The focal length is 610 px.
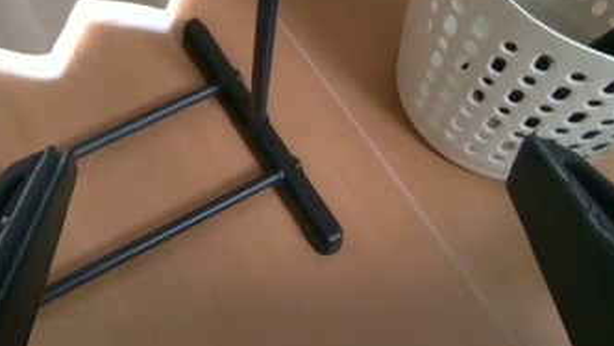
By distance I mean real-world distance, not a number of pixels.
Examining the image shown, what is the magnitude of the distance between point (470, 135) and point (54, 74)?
0.60m

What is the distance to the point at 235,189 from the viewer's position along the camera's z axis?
2.644 ft

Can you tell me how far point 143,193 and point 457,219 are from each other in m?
0.43

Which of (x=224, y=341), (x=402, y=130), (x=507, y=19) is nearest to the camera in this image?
(x=507, y=19)

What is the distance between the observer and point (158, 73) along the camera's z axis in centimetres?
90.2

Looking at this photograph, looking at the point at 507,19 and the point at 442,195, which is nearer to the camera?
the point at 507,19

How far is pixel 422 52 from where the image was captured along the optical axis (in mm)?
764

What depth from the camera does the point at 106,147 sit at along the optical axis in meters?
0.83

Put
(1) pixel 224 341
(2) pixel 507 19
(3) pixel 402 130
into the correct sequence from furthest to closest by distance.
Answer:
(3) pixel 402 130 → (1) pixel 224 341 → (2) pixel 507 19

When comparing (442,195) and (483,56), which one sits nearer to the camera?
(483,56)

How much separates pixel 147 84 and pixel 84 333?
37.6 cm

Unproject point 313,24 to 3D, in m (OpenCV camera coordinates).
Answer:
(0.008, -0.234, 0.970)

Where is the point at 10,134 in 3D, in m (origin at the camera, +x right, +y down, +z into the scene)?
(-0.425, -0.056, 0.829)

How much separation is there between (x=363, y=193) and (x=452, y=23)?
0.27 m

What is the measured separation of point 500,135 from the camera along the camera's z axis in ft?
2.46

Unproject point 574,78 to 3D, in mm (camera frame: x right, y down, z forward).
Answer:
(260, -92, 623)

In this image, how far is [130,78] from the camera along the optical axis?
35.12 inches

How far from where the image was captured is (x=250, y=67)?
91.7cm

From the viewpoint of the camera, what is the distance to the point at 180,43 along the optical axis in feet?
3.05

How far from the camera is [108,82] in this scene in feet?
2.91

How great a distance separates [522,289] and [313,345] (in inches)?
11.13

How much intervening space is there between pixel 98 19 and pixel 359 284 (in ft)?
1.86

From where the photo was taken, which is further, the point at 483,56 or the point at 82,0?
the point at 82,0
